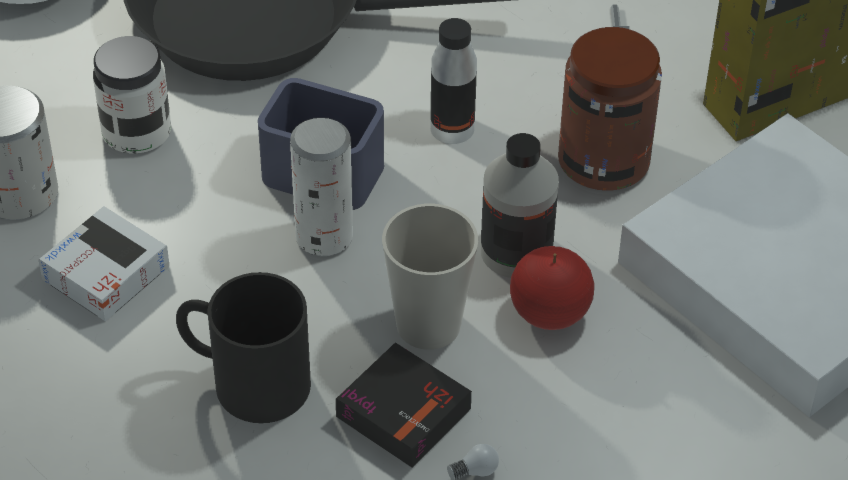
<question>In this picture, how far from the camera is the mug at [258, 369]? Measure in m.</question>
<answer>1.67 m</answer>
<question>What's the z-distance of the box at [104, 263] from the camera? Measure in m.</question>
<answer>1.81 m</answer>
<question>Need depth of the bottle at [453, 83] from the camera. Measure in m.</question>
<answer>1.89 m</answer>
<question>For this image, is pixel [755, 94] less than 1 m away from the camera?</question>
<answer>No</answer>
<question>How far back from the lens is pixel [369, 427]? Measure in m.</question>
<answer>1.70 m</answer>
